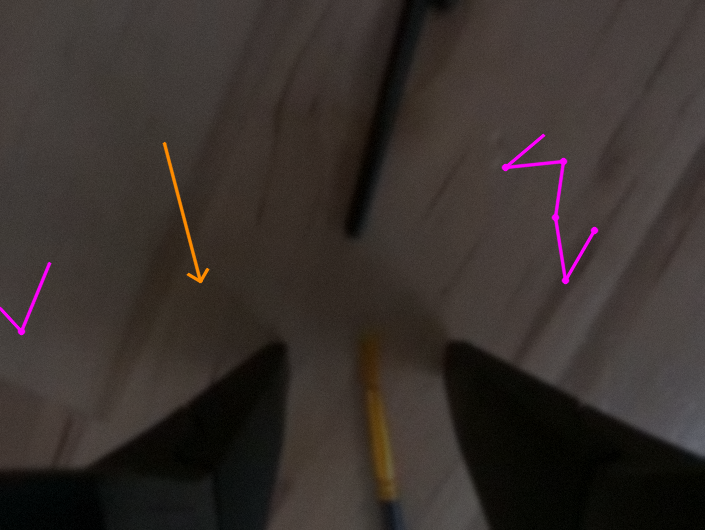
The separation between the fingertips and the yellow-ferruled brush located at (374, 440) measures 19 millimeters.
